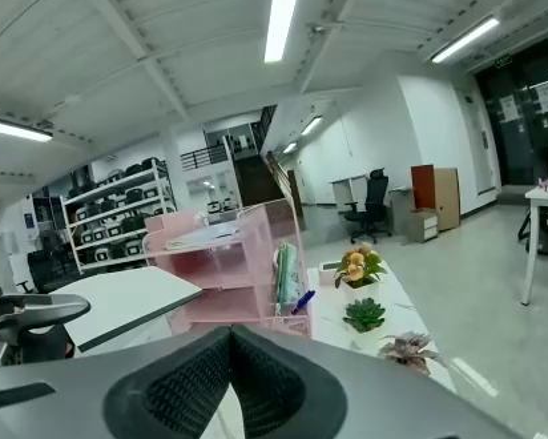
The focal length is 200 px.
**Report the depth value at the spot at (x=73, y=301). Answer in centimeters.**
15.0cm.

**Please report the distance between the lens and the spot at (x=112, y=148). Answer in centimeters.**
283.7cm.

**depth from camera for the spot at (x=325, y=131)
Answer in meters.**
4.848m.

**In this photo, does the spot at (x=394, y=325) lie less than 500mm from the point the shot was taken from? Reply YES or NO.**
YES.

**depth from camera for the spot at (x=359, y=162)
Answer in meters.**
4.056m.

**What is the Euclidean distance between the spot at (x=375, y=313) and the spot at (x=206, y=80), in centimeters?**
322.4cm.

